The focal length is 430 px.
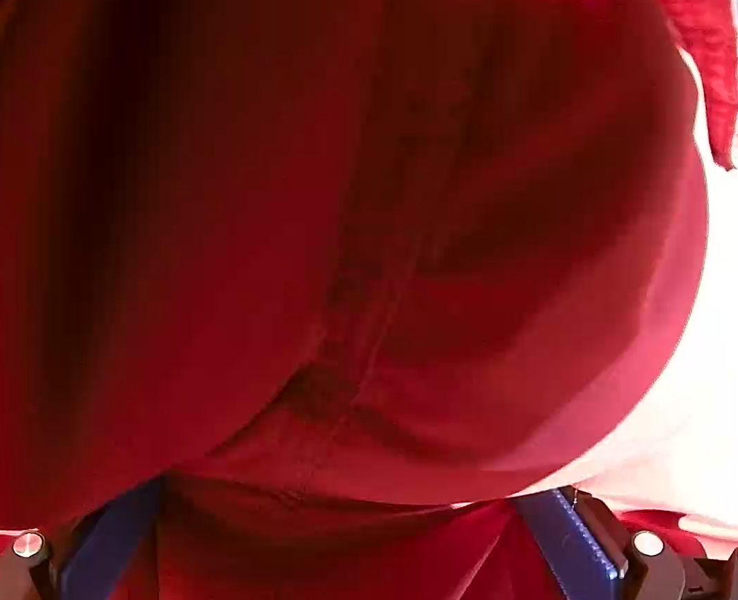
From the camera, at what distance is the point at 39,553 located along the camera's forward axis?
0.175 feet

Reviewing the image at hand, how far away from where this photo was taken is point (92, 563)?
6.2cm

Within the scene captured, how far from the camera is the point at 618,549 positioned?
0.07 meters

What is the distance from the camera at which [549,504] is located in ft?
0.30

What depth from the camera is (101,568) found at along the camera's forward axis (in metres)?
0.07

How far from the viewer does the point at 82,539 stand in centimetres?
6.3

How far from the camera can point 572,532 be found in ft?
0.26
